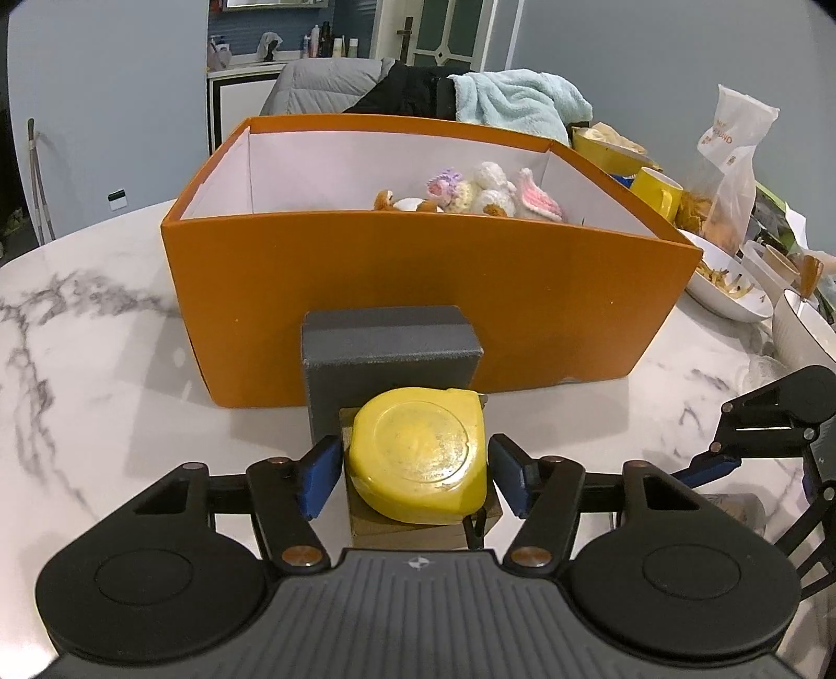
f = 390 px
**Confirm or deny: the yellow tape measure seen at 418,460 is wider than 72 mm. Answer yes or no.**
No

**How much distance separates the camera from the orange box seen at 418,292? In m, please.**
0.17

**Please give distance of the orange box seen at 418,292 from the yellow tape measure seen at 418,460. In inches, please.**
3

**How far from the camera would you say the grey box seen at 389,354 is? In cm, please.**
15

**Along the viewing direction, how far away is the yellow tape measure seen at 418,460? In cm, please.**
12

